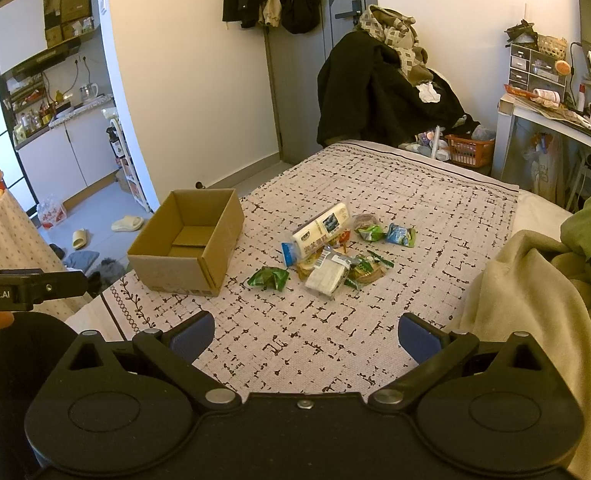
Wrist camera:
the camera and point column 250, row 134 more than 3.9 m apart? True or false?
false

distance from camera to point column 91, row 168? Round it.
2.0 m

Is the camera closer to point column 249, row 121 than to point column 324, row 244? True or false?
false

Find out if point column 341, row 129 is farther than 2 m from the camera
True or false?
false

What distance is point column 179, row 179 from the camera at? Round it.
1.5 m

Could you tell me how far apart point column 128, row 113 and point column 341, row 129 really are? Round it.
1.0 m

